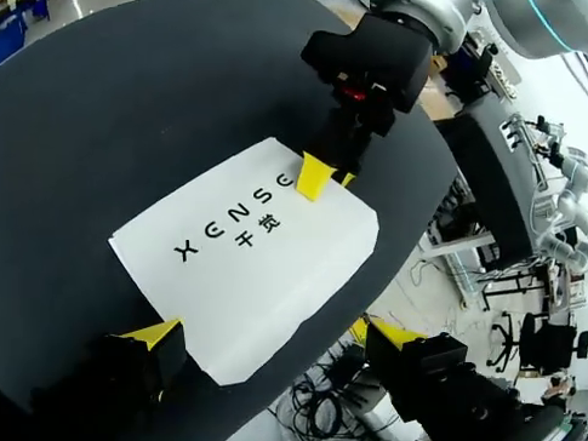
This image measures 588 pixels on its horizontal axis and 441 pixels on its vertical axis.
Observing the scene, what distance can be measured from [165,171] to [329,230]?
18.4 cm

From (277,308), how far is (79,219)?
221 mm

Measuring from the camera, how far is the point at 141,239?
18.1 centimetres

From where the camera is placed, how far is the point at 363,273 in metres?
0.322

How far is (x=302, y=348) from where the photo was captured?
0.854 ft

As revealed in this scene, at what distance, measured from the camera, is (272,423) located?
76.1 cm

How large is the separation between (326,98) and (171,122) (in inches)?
9.80

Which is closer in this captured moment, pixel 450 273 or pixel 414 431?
pixel 414 431

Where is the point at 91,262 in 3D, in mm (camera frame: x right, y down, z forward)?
(-199, 39, 192)

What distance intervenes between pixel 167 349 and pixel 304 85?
0.408 metres

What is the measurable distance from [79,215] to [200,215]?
14.5 cm

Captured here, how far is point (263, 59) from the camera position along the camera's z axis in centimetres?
36.1

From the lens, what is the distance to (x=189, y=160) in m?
0.265

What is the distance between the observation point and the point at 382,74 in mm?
163

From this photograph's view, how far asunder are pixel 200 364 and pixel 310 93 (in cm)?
39.1

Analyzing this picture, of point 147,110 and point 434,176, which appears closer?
point 147,110

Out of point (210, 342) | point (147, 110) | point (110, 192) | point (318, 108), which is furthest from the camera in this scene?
point (318, 108)

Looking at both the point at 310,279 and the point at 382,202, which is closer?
the point at 310,279

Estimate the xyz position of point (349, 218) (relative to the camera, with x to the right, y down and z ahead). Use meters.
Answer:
(0.047, -0.002, 0.214)

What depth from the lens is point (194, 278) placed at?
0.167 meters

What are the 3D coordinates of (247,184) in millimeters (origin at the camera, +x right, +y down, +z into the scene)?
(-40, -32, 223)

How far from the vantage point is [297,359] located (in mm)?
254

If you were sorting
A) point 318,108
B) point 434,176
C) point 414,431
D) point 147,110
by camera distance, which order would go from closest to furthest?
point 147,110, point 318,108, point 434,176, point 414,431
